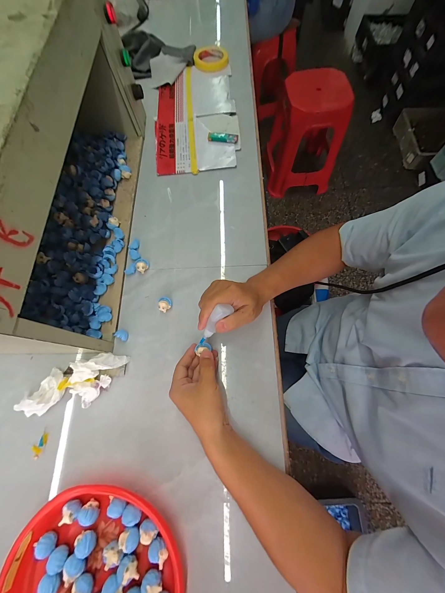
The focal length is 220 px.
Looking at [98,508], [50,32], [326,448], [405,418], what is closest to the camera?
[405,418]

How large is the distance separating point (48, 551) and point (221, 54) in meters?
1.19

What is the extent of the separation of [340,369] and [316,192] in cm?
126.9

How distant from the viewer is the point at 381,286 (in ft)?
1.08

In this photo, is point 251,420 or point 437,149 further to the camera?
point 437,149

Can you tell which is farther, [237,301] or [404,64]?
[404,64]

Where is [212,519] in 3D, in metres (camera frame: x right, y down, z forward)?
(-0.015, 0.356, 0.358)

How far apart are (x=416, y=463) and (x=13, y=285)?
479 millimetres

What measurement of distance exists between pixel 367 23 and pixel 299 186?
4.198ft

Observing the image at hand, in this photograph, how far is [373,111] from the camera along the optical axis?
1.48 meters

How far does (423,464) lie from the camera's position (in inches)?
9.32

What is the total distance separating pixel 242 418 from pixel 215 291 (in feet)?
0.75

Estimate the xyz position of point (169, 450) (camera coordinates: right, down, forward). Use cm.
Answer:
(-9.0, 26.0, 37.8)

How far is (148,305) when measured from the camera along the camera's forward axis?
46.6 cm

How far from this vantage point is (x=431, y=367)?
228 millimetres

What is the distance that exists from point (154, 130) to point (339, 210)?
3.745ft

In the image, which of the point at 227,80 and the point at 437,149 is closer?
the point at 227,80

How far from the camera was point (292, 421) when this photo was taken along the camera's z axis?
46.6 cm

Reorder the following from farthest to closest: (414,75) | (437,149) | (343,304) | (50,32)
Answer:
(437,149) > (414,75) > (343,304) > (50,32)

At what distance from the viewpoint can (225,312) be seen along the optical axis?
0.34 m

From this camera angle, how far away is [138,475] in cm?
36.9

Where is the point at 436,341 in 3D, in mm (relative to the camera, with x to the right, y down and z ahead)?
(223, 47, 234)

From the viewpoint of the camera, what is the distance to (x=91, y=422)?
0.40 metres
